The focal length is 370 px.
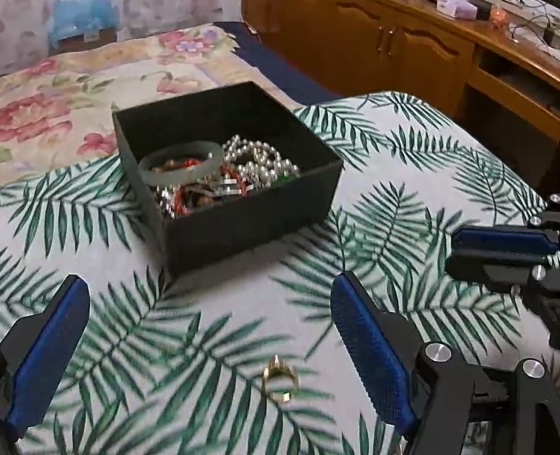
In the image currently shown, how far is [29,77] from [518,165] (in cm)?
195.6

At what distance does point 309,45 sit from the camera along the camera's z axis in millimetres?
1715

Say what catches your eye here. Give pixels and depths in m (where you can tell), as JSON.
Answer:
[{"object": "black box", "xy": [248, 218], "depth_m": 0.228}, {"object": "gold ring", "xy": [279, 379]}, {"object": "floral cover", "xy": [30, 121], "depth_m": 0.812}, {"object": "pale green bangle", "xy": [177, 161]}]

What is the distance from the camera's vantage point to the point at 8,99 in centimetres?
88.5

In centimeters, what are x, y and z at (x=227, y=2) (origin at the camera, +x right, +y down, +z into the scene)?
(-27.6, -137.2, 195.2)

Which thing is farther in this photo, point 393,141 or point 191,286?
point 393,141

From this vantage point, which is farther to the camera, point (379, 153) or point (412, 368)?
point (379, 153)

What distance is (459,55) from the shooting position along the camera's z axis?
3.592 feet

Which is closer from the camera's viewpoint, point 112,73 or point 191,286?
point 191,286

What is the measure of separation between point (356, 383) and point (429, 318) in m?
0.072

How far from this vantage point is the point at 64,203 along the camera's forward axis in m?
0.261

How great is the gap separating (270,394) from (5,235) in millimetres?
225

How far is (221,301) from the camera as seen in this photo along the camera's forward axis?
22.8cm

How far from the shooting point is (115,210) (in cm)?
26.4

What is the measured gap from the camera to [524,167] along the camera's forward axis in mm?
1334

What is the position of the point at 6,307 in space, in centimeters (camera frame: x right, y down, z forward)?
(-17.5, 6.0, 19.2)

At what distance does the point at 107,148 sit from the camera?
29.82 inches

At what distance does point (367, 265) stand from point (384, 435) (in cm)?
12.1
